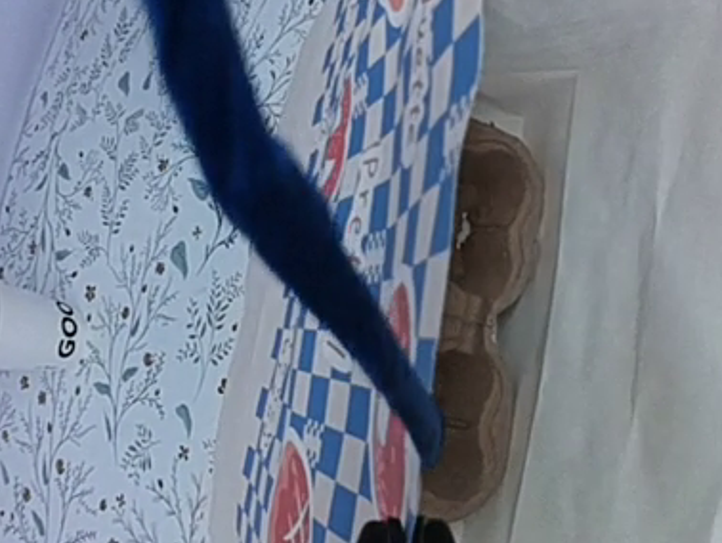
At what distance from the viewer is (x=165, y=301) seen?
0.53 m

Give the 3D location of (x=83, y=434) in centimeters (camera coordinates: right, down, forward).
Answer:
(-25.8, 15.4, 55.8)

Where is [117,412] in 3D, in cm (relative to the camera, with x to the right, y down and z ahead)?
(-21.3, 12.5, 53.7)

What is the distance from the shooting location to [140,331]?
21.24 inches

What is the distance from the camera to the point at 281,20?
1.730ft

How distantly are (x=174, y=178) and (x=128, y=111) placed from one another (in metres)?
0.12

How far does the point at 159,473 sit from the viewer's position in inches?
19.69

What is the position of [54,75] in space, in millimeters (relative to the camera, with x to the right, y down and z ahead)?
(-378, -231, 712)

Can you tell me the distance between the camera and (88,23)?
2.291ft

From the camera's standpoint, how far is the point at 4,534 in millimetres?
603

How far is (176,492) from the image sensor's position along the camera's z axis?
1.599 feet

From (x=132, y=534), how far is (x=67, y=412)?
14.1 centimetres

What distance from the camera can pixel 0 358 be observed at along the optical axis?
1.623 ft

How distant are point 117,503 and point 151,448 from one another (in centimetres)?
7.0

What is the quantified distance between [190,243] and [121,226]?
99mm

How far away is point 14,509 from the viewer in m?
0.60
